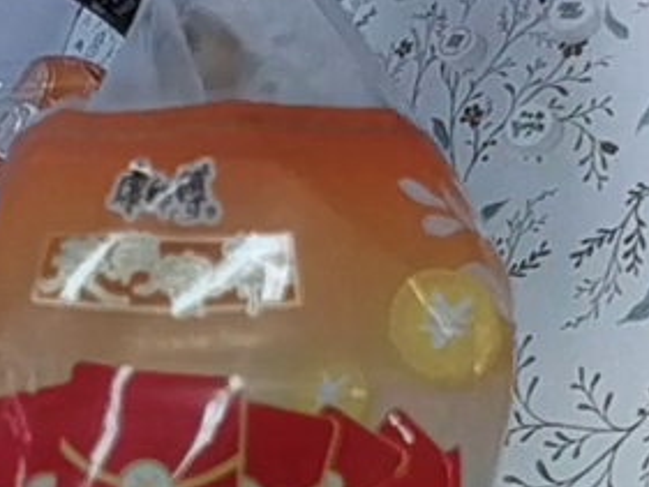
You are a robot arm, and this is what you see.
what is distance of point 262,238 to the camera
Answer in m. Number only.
0.067
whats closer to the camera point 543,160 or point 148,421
point 148,421
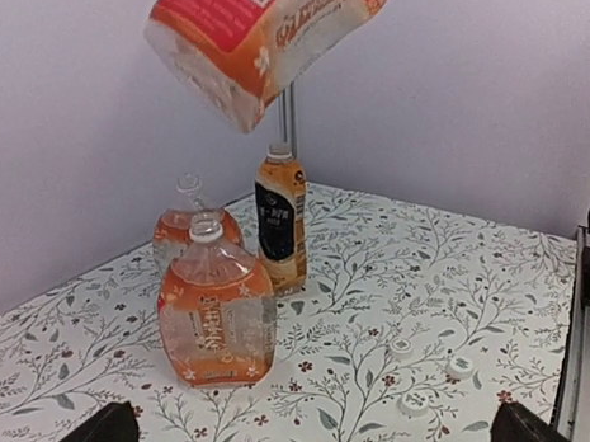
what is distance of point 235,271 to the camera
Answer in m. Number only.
0.392
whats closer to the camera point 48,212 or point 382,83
point 48,212
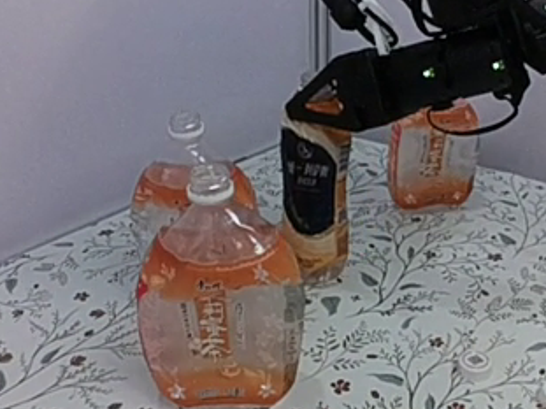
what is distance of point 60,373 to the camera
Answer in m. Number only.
0.493
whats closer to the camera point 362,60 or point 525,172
point 362,60
